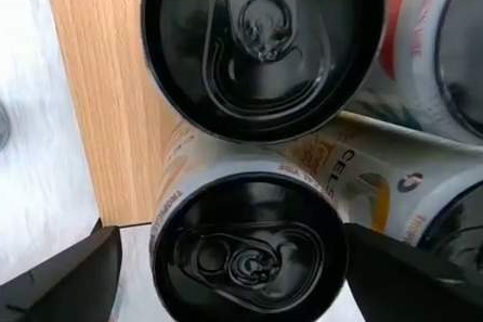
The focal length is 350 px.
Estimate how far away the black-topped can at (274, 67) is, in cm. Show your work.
Real size ≈ 5.0 cm
Opposite edges: (149, 67), (368, 67)
Size in the image = 368 - 149 = 219 px
Depth = focal length × real size / size in the image = 350 × 5.0 / 219 = 8.0 cm
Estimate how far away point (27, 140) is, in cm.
28.2
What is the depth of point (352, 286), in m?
0.103
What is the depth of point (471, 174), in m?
0.096
